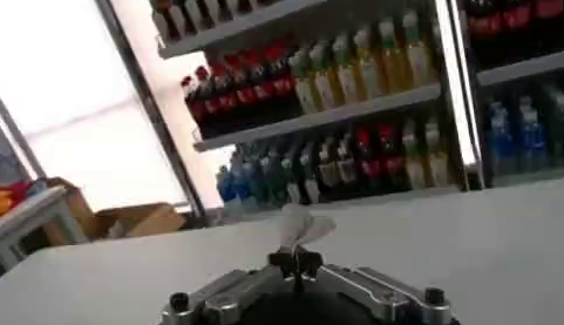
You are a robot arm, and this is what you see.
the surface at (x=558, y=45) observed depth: 99.9 cm
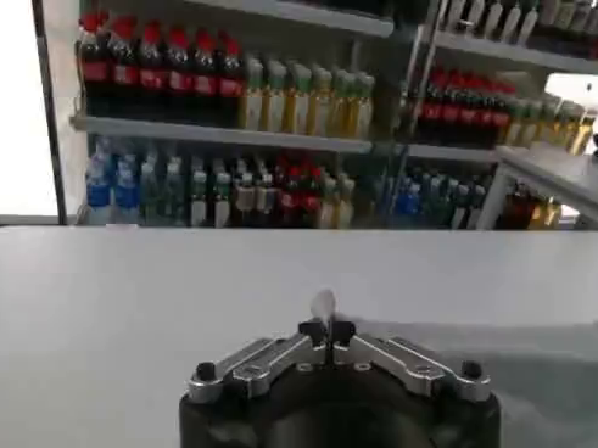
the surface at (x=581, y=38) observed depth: 145.2 cm
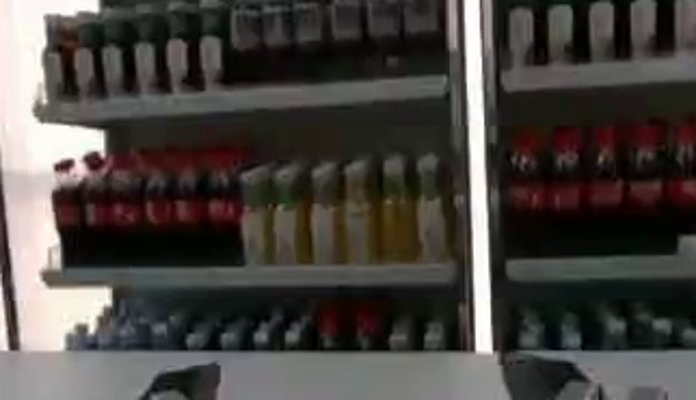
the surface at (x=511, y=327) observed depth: 143.0 cm
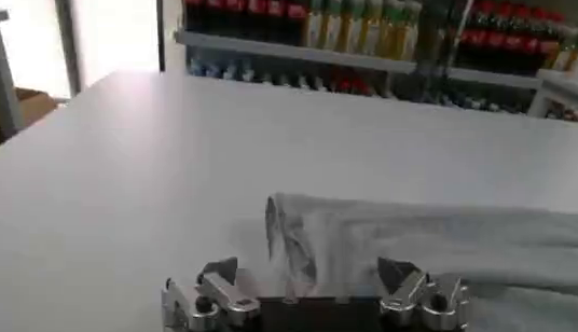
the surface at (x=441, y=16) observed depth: 121.9 cm
